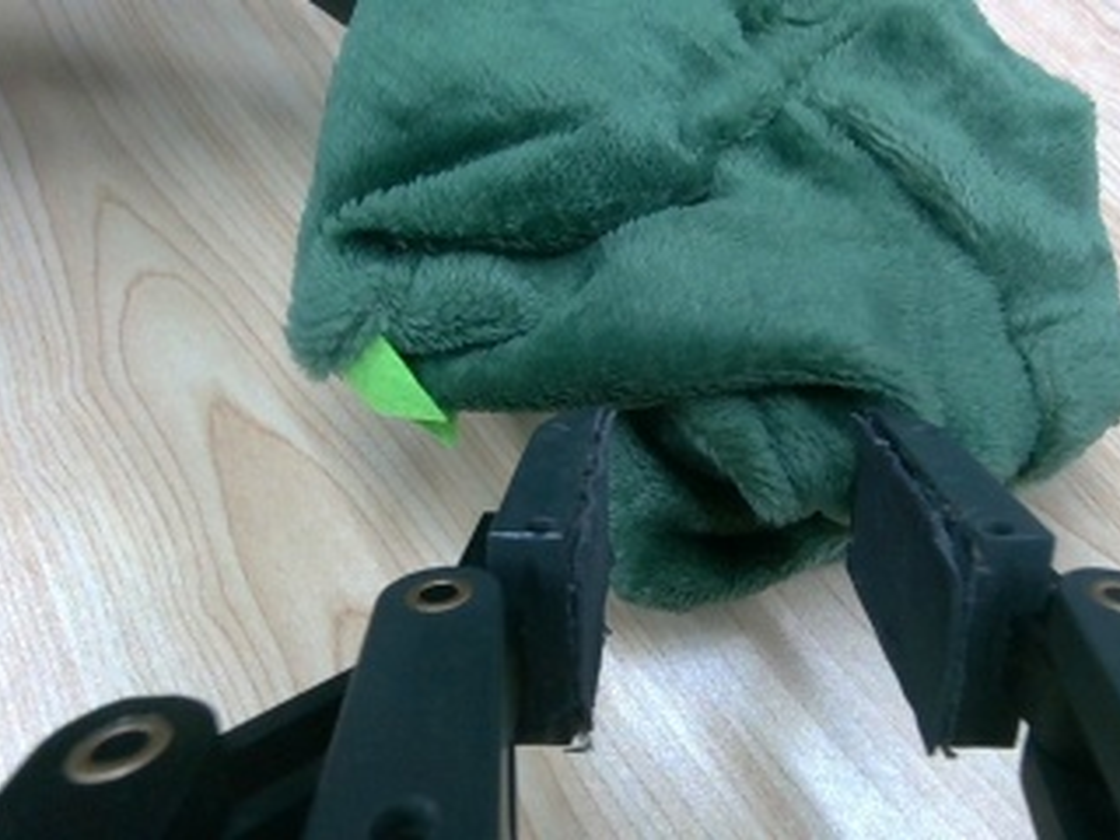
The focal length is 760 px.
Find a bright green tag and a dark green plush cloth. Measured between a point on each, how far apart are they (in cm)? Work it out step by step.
Bright green tag: at (383, 379), depth ≈ 12.4 cm
Dark green plush cloth: at (712, 215), depth ≈ 12.4 cm
Offset in the image plane ≈ 6.0 cm
Depth offset = 12.4 - 12.4 = 0.0 cm
Straight-line distance = √(offset in the image plane² + depth offset²) = √(6.0² + 0.0²) = 6.0 cm
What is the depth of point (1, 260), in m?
0.177
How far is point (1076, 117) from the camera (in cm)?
13.3
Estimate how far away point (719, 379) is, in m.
0.110
